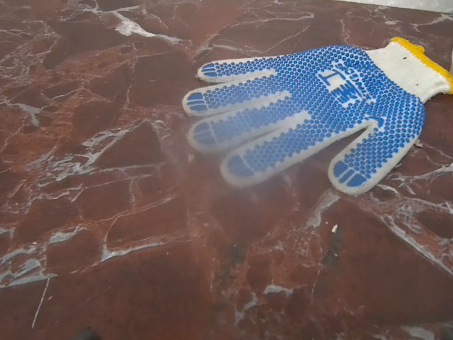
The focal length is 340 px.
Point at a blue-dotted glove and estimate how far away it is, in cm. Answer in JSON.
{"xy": [289, 103], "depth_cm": 26.5}
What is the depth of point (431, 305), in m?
0.176
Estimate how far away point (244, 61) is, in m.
0.297
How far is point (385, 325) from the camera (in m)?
0.169
